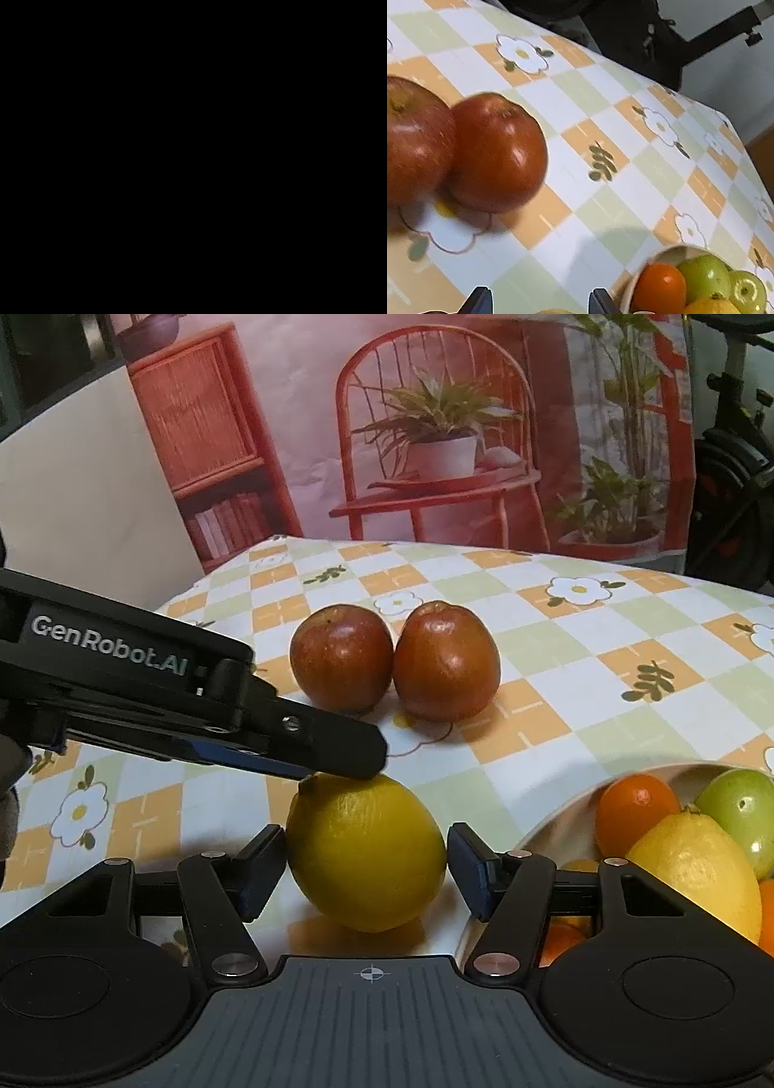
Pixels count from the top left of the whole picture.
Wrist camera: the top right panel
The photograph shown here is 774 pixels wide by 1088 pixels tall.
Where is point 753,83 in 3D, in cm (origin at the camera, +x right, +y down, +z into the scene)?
(62.5, -27.3, 137.1)

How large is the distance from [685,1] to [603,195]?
127.0cm

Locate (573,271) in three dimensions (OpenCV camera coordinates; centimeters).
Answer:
(-0.4, 7.2, 25.3)

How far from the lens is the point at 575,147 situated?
0.337 m

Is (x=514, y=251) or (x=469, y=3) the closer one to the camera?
(x=514, y=251)

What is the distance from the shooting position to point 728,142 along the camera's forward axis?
0.598 m

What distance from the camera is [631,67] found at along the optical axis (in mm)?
1285

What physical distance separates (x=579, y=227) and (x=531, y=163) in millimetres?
80

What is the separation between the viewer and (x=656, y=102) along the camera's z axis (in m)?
0.505

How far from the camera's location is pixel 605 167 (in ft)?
1.134

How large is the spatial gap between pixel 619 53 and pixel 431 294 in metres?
1.196

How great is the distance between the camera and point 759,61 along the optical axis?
1.331 meters

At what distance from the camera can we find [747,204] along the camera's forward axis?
0.497 m

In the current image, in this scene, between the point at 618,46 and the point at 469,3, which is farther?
the point at 618,46

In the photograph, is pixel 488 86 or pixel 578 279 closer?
pixel 578 279

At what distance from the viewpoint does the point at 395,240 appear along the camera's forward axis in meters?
0.189

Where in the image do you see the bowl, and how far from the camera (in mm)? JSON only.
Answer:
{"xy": [661, 256], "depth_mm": 276}

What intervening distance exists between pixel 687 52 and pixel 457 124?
1083 millimetres
